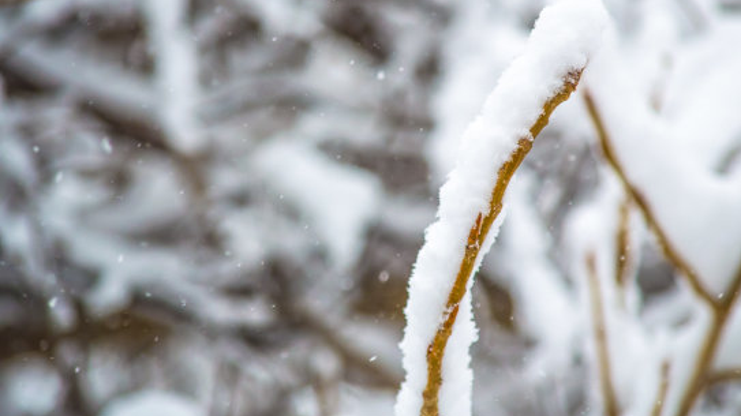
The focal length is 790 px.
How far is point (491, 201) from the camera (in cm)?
32.3
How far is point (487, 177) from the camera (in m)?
0.325
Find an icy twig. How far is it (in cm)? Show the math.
Position in the image: (646, 205)
Edges: (583, 93), (711, 306)
Apparent size = √((711 − 583)² + (306 − 93)²) = 249 px
Real size ≈ 13.0 cm
Depth = focal length × real size / apparent size = 790 × 13.0 / 249 = 41.2 cm
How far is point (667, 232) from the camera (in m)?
0.420
